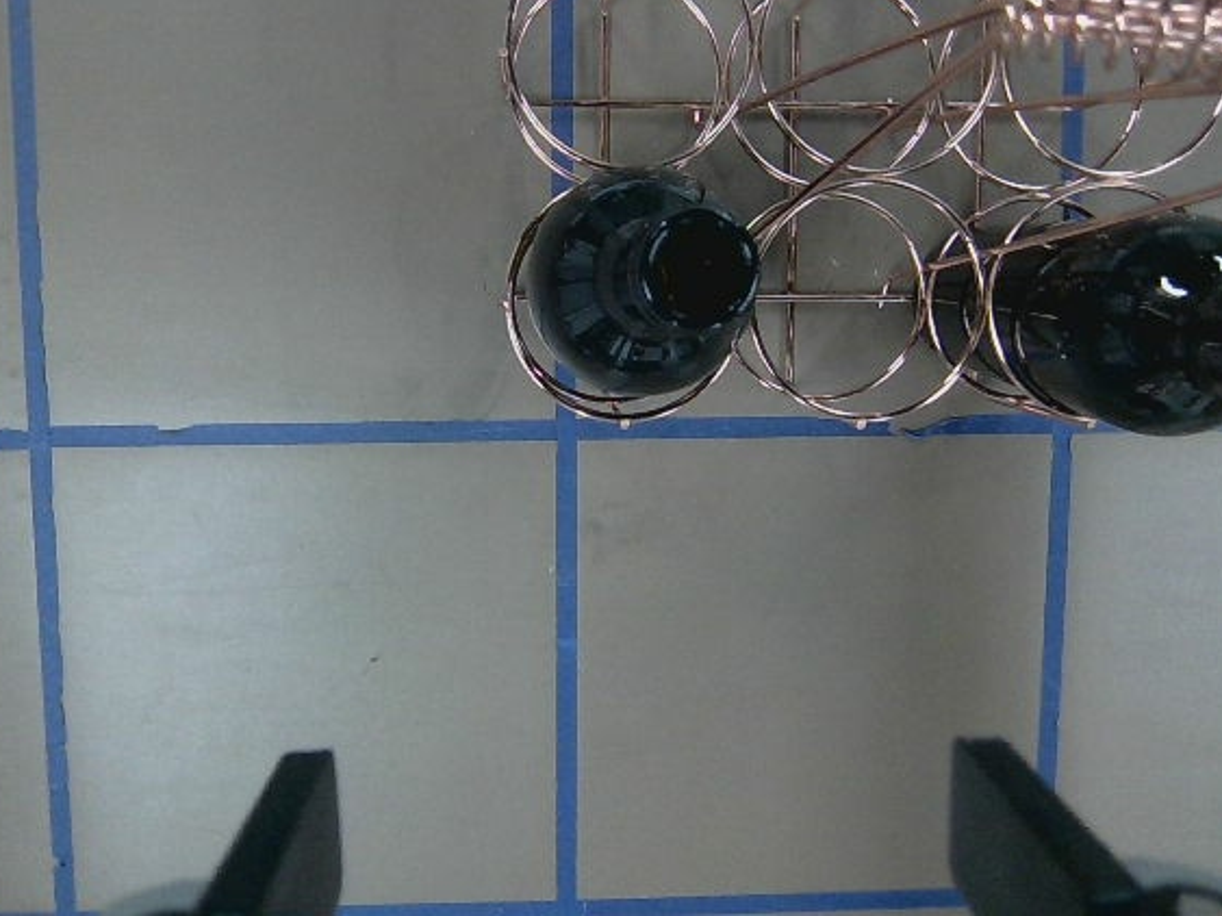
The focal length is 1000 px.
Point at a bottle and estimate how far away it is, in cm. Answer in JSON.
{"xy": [641, 270], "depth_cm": 21.5}
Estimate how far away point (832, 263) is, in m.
0.47
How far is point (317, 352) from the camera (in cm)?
46.5
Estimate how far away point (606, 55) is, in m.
0.46
